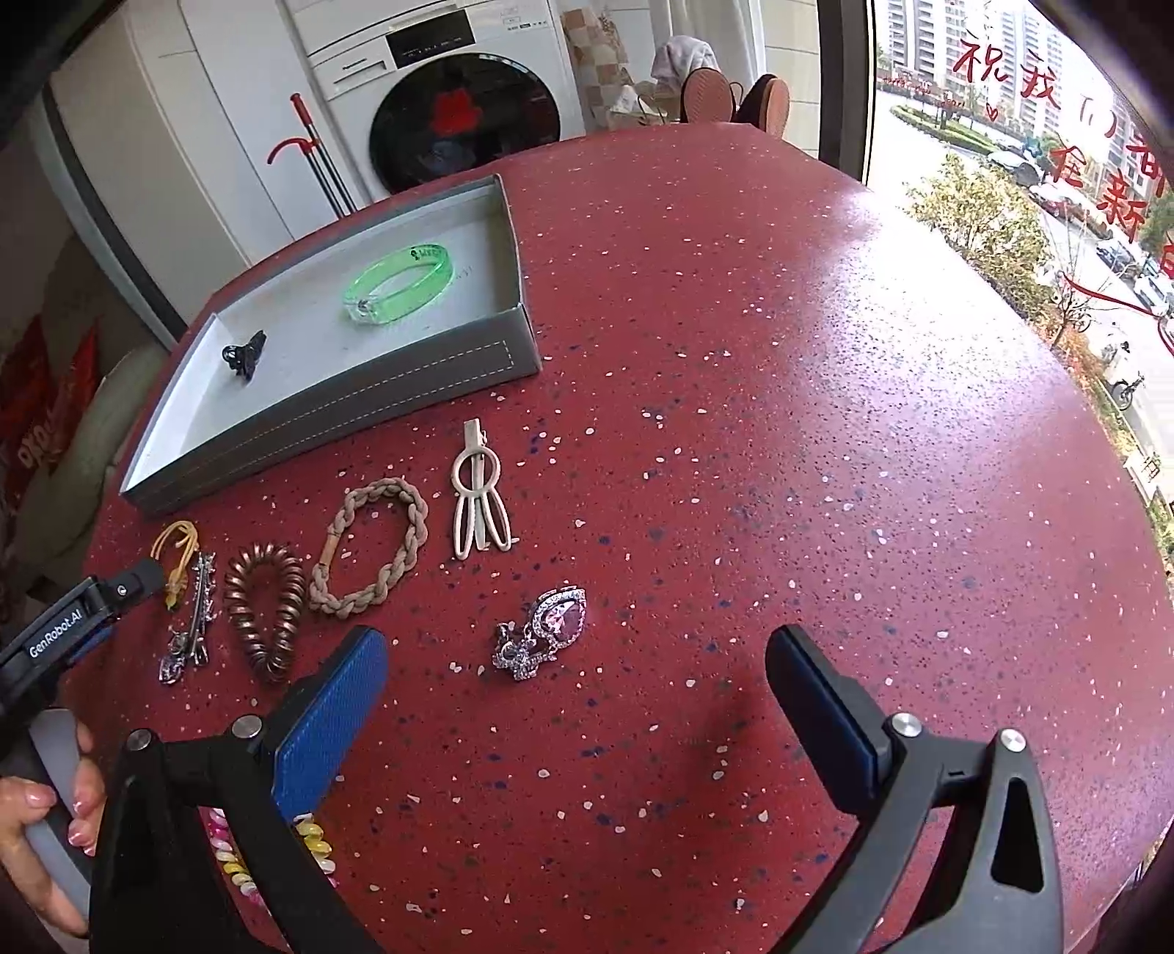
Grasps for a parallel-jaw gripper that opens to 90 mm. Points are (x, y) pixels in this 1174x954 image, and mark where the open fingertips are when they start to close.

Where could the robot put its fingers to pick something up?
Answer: [[536, 571], [560, 706]]

